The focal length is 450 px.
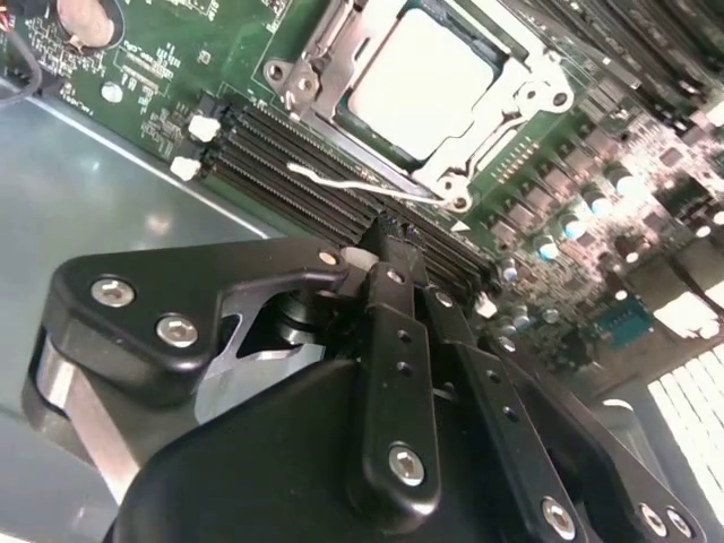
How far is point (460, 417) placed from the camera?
8.6 cm

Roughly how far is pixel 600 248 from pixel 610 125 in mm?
59

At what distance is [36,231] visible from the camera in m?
0.211

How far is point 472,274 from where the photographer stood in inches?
8.63

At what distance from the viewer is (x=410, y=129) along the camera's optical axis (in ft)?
0.570

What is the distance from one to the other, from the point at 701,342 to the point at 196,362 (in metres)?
0.216

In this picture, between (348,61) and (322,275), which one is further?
(348,61)

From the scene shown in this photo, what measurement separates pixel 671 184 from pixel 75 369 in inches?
8.52

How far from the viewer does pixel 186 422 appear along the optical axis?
0.068 m

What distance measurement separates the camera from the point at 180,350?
67 millimetres

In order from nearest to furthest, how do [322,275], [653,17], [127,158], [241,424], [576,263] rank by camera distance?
[241,424] → [322,275] → [653,17] → [127,158] → [576,263]

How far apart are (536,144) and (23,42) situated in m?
0.195

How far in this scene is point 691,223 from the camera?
18.8cm

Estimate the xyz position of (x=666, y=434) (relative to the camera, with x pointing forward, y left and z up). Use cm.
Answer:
(18.8, -13.0, -7.0)

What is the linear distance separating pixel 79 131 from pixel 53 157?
0.018 m

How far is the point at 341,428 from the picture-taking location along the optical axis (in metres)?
0.072

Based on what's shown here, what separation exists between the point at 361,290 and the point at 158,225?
124 mm

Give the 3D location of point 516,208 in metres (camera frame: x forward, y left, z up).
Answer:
(0.192, -0.067, 0.026)

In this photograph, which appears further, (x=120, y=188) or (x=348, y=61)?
(x=120, y=188)

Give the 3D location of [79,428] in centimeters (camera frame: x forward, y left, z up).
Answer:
(7.0, 4.4, -2.5)

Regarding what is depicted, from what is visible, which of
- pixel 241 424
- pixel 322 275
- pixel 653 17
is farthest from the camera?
pixel 653 17

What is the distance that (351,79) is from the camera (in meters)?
0.166

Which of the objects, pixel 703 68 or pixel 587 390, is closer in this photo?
pixel 703 68
